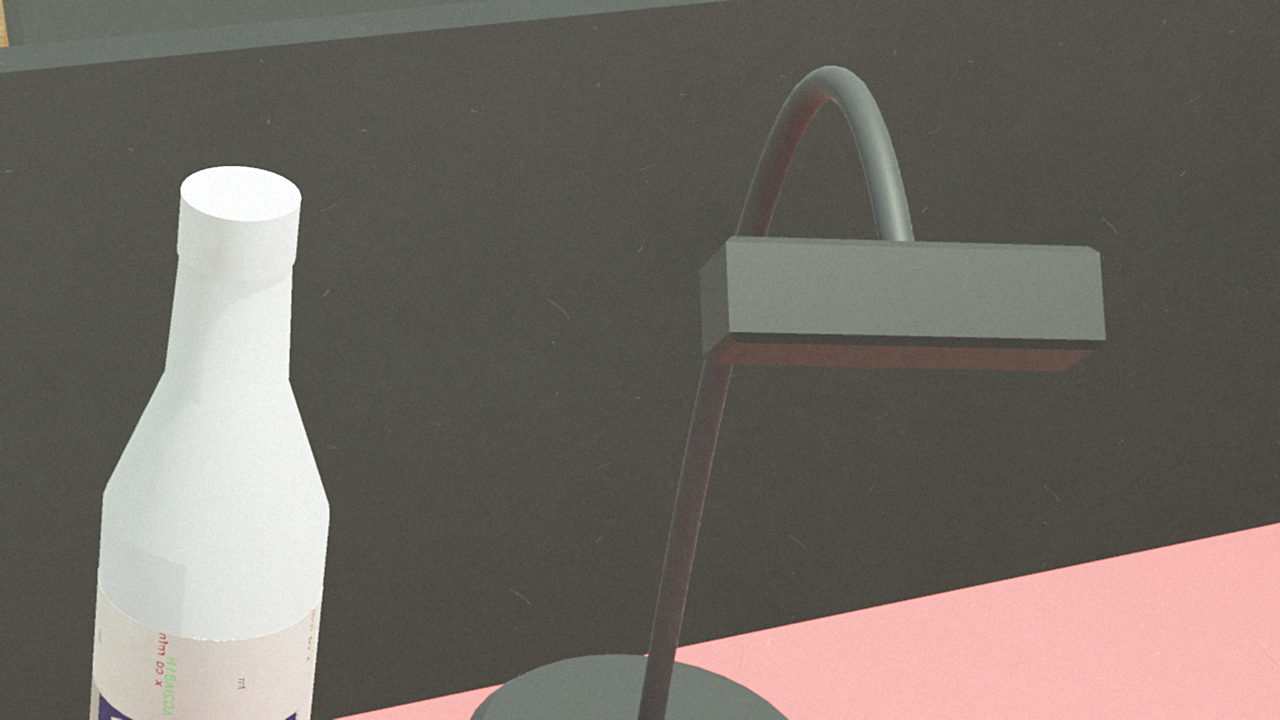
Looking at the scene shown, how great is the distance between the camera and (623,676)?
1049 millimetres

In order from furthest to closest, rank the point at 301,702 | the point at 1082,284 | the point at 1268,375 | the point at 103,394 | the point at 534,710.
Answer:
1. the point at 1268,375
2. the point at 103,394
3. the point at 534,710
4. the point at 301,702
5. the point at 1082,284

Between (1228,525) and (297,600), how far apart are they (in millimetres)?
794

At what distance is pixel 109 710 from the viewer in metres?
0.890

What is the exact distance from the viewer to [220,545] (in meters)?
0.855

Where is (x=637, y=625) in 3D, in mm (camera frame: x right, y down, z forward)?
(-1, 114, 1415)

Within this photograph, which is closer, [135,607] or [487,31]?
[135,607]

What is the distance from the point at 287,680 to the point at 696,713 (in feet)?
0.619

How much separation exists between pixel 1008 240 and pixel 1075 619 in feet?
0.987

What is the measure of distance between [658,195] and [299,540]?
18.22 inches

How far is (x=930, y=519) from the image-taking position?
4.833 feet

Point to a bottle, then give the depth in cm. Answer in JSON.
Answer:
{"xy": [217, 486], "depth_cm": 85.2}

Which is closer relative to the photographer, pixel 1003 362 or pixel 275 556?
pixel 1003 362

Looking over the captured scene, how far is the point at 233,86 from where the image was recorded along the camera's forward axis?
1.184 m

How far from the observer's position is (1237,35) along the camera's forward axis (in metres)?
1.420

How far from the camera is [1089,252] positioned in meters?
0.771

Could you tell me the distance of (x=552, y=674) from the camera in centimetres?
104.5

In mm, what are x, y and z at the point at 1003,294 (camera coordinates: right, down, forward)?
(84, -15, 763)
